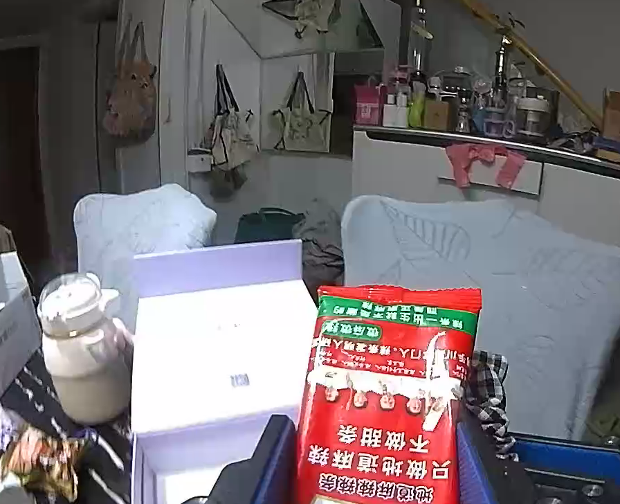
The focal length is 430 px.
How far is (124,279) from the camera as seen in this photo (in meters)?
0.715

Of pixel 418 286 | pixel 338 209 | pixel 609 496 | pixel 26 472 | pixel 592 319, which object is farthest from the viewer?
pixel 338 209

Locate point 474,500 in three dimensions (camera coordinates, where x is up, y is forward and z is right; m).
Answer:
(-0.057, 0.081, 0.037)

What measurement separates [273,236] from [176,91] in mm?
889

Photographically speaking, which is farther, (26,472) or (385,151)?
(385,151)

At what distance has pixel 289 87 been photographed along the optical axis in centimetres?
244.3

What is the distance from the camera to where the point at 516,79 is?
1.569 meters

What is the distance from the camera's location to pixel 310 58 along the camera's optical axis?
98.46 inches

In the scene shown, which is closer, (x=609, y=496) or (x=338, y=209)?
(x=609, y=496)

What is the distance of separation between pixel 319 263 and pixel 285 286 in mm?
1574

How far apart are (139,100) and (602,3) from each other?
2.335m

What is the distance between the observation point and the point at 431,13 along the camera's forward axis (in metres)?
1.789

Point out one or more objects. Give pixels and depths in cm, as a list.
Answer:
- red packet (383, 484): 9.9 cm

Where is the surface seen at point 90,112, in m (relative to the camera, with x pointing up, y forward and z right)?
(1.077, 2.753, -1.642)

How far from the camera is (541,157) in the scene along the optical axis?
130.5cm

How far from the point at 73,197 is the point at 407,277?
3297mm

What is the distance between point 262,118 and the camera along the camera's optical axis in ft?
7.699

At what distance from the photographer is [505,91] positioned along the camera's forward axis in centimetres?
159.5
